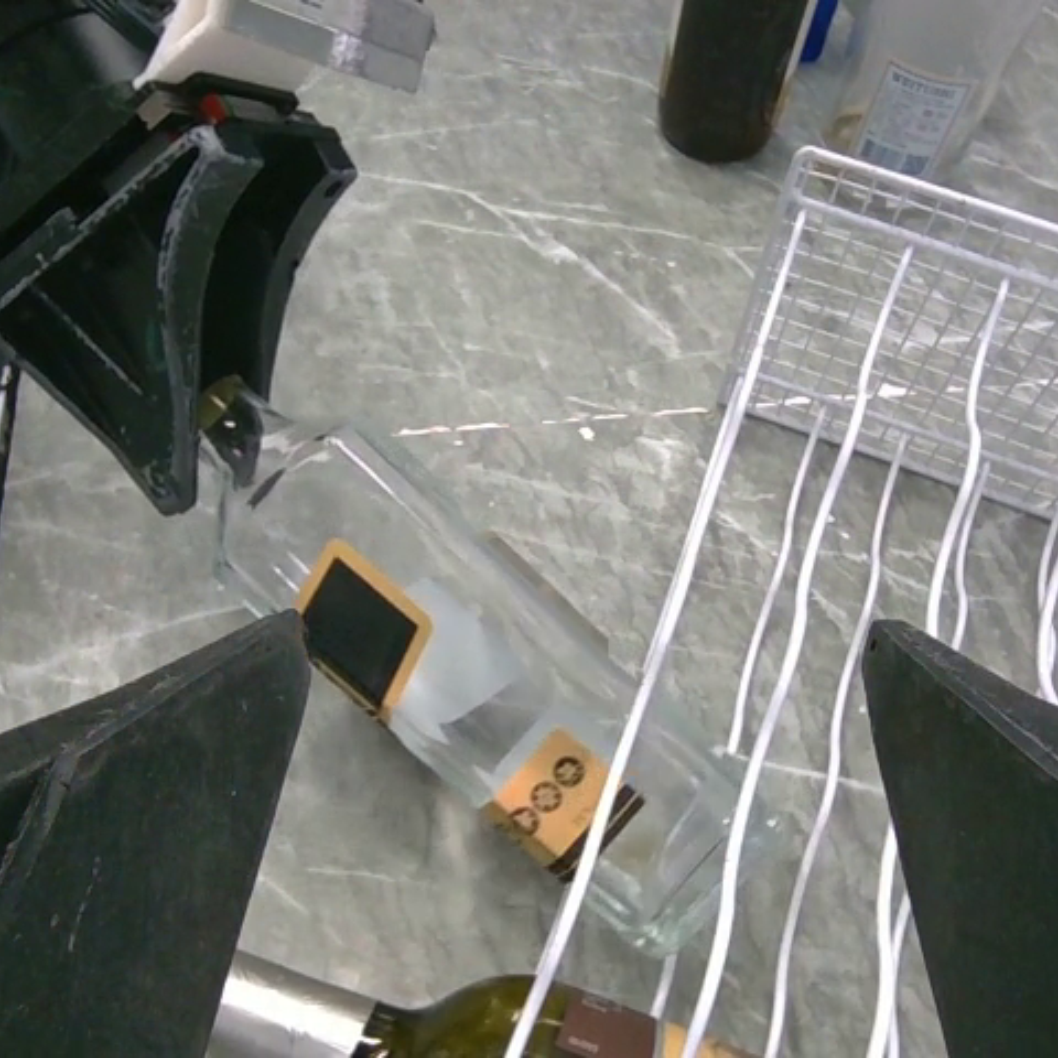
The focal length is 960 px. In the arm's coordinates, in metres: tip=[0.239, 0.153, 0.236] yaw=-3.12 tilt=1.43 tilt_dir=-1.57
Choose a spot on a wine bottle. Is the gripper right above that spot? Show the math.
Wine bottle: pixel (292, 1015)
Where the gripper would land: (514, 910)
Gap right in the picture: about -0.064 m
Gap up in the picture: about -0.039 m
Picture right, in the arm's axes = (cos(yaw), sin(yaw)) = (cos(-3.12), sin(-3.12)) = (-1.000, -0.022)
Picture up, in the arm's axes = (-sin(yaw), cos(yaw)) = (0.022, -1.000)
Move = gap right * picture right + gap up * picture up = -0.064 * (-1.000, -0.022) + (-0.039) * (0.022, -1.000) = (0.063, 0.040) m
Target = tip + move = (0.239, 0.153) + (0.063, 0.040) = (0.302, 0.193) m
Length of the move = sqrt(0.063^2 + 0.040^2) = 0.075 m
Lined up (within 0.02 m)? 0.075 >= 0.02, so no
